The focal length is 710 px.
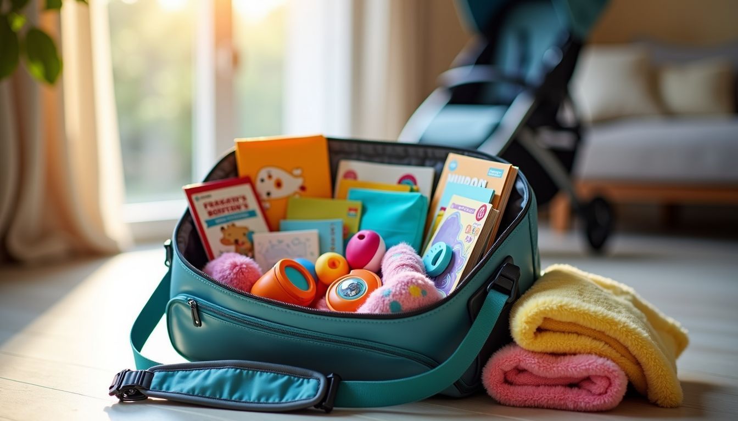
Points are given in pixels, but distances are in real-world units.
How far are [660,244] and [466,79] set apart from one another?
3.70 ft

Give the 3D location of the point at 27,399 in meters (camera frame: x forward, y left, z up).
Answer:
(0.98, 0.47, -0.26)

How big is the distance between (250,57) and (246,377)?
6.83ft

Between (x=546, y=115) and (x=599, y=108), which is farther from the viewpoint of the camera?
(x=599, y=108)

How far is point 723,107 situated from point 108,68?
8.66ft

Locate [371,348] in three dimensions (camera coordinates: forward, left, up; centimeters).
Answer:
(94, 0, -18)

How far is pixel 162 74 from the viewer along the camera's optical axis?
2.71 meters

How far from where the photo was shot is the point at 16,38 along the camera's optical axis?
127 centimetres

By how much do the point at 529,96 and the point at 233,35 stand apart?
1.15 metres

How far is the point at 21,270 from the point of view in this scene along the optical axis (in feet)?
6.17

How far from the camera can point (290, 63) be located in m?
2.87

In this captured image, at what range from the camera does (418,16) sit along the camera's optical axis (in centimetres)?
351

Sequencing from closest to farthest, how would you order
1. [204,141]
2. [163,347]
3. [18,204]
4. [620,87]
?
1. [163,347]
2. [18,204]
3. [204,141]
4. [620,87]

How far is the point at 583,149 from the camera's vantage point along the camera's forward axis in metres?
3.02

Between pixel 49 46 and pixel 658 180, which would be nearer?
pixel 49 46

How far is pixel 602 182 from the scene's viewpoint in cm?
299

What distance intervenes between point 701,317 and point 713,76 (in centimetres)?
206

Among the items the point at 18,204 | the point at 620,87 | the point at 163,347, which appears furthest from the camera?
the point at 620,87

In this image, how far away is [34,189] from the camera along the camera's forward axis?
77.6 inches

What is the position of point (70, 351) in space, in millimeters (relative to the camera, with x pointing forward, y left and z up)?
(1220, 512, -242)

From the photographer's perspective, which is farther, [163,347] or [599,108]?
[599,108]

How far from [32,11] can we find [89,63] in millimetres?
215

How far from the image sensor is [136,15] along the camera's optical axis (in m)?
2.57
